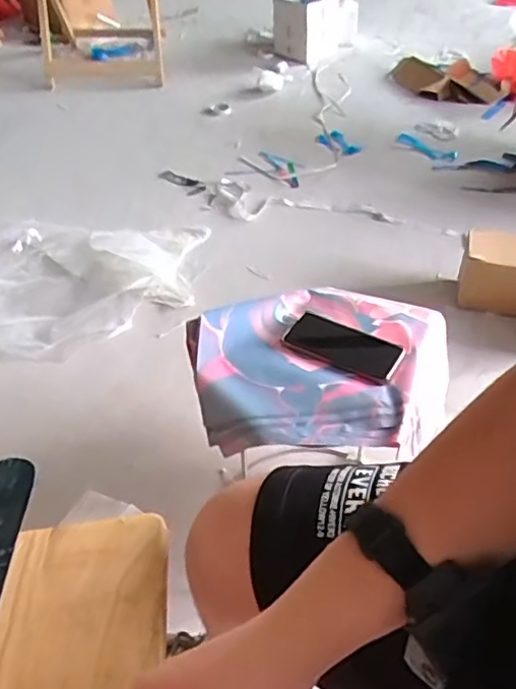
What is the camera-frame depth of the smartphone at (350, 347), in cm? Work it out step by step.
Opposite edges: (289, 327), (396, 368)
Physical span parallel to the image plane: about 16.5 cm
Span in pixels = sqrt((396 - 289)^2 + (368 - 327)^2) = 115 px
Focal length: about 610 px
Depth = focal length * physical span / span in pixels = 610 * 16.5 / 115 = 87.5 cm
